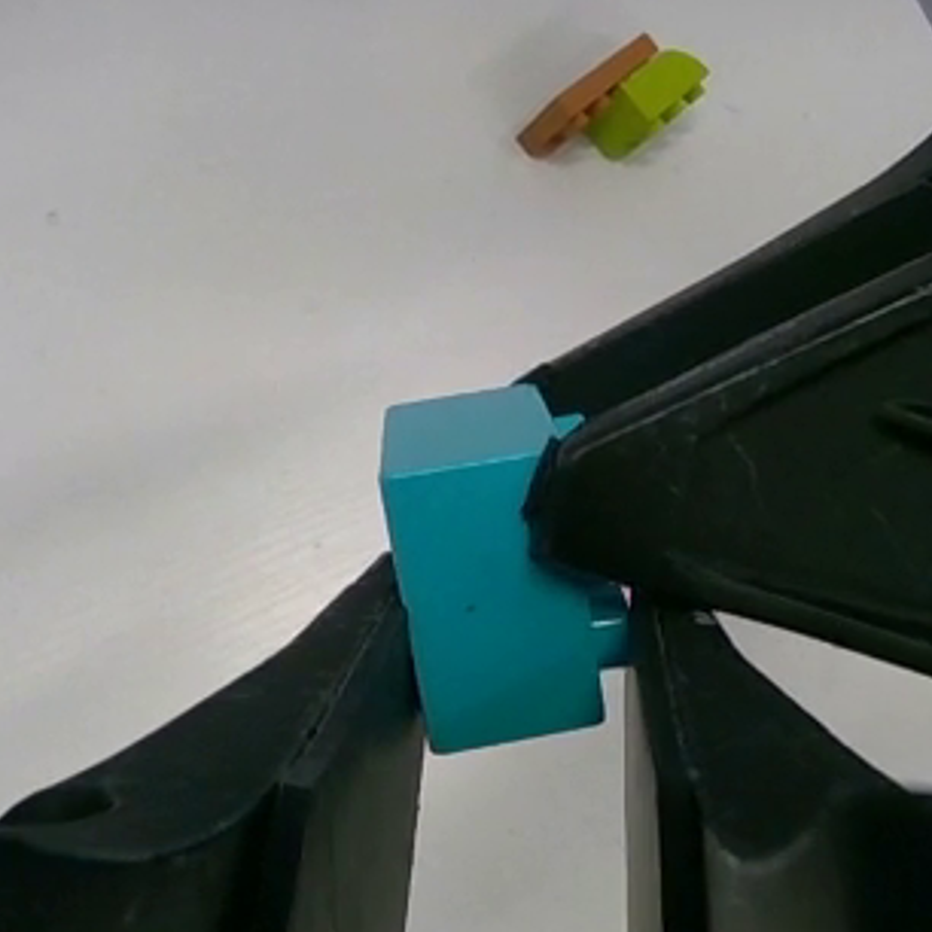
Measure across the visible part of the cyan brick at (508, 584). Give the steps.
Physical size ≈ 3.9 cm
Edges: (471, 393), (539, 737)
Size in the image = √((539 - 471)² + (737 - 393)²) = 351 px
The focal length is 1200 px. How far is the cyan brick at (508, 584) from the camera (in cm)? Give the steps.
Distance = focal length × physical size / size in the image = 1200 × 3.9 / 351 = 13.3 cm
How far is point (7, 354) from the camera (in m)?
0.34
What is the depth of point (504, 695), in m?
0.13
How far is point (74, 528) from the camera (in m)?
0.34
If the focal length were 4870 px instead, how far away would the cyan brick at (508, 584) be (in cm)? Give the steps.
Distance = focal length × physical size / size in the image = 4870 × 3.9 / 351 = 54.1 cm
